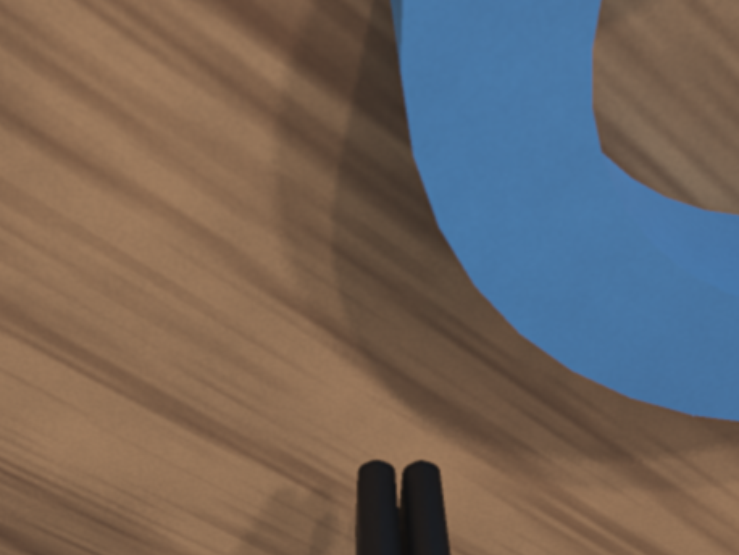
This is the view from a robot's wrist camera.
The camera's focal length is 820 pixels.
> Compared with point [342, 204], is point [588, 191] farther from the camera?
no
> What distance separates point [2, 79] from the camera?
11.1 centimetres
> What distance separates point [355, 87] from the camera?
11.4 centimetres
